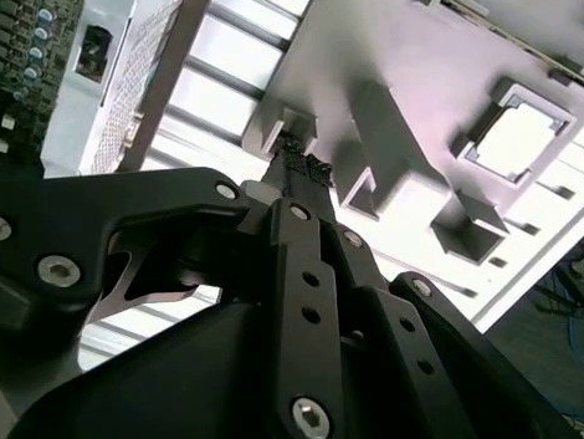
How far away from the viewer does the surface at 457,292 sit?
0.467 m.
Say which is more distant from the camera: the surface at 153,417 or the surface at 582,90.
The surface at 582,90.
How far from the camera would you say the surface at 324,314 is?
0.087 m.
